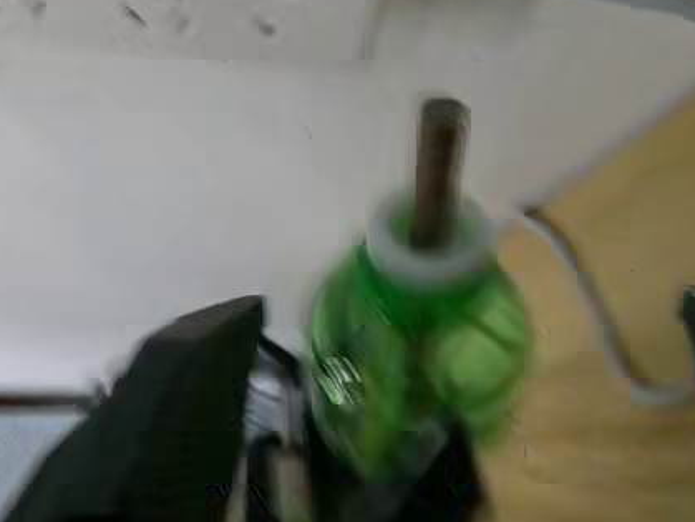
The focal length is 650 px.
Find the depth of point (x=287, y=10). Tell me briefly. Looking through the camera, point (x=287, y=10) is about 19.5 centimetres away.
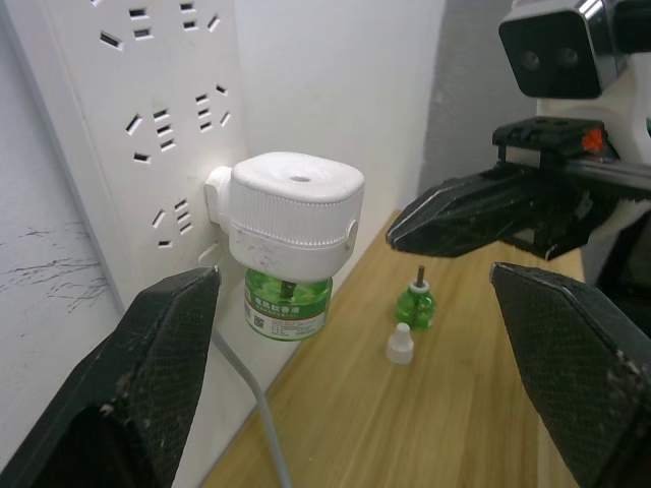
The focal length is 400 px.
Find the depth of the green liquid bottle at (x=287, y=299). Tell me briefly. Looking through the camera, the green liquid bottle at (x=287, y=299) is about 18.6 centimetres away.
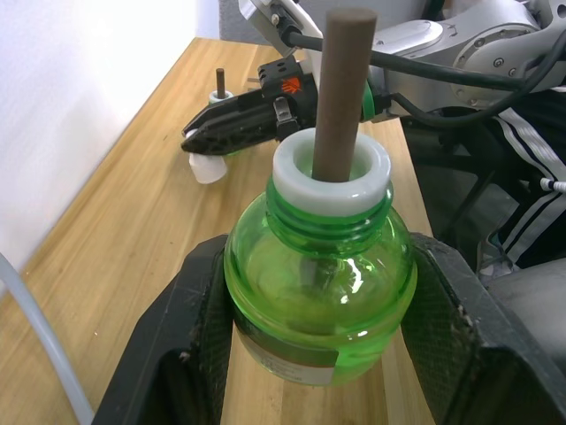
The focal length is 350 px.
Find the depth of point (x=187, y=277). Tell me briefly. Looking through the camera, point (x=187, y=277) is about 7.0 centimetres away.
